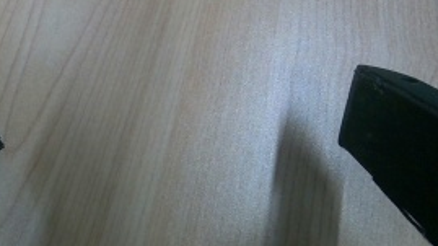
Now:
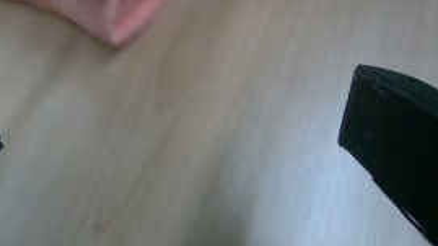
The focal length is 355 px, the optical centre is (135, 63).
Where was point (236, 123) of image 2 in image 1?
out of view
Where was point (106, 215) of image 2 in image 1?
[20, 131]
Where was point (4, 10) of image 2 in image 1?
out of view
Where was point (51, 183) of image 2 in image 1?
out of view
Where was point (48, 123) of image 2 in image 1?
out of view
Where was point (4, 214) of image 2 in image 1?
out of view
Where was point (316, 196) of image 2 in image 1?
[275, 59]
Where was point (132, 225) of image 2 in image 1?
[54, 136]
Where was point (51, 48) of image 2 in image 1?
out of view
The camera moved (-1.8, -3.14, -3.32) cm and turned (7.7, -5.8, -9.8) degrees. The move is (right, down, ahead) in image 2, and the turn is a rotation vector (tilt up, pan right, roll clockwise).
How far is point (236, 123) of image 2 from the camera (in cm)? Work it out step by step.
Same point in image 1: out of view, so can't triangulate
Depth by eye ≈ 16.2 cm
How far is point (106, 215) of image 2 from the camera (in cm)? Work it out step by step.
Same point in image 1: (20, 131)
Lens distortion: small
With the camera's turn undone = (20, 131) rotated by (-7.7, 5.8, 9.8) degrees = (42, 161)
Parallax in x = 42 − 106 = -64 px
Pixels from centre = 42 − 135 = -93 px
Depth = (focal length × move right − pixels from centre × move ahead) / parallax = (355 × (-1.8) − (-93) × (-3.32)) / (-64) = (-639 − 308.76) / (-64) = -947.76 / (-64) = 14.8 cm
